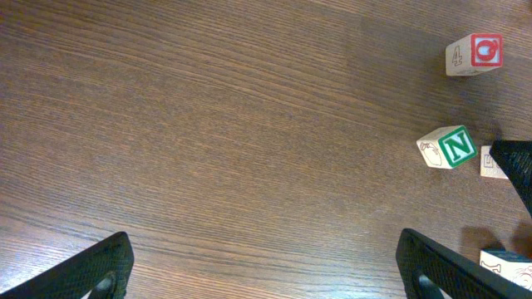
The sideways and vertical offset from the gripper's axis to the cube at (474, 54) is 19 cm right and 4 cm up.
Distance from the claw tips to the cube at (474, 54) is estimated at 26 cm.
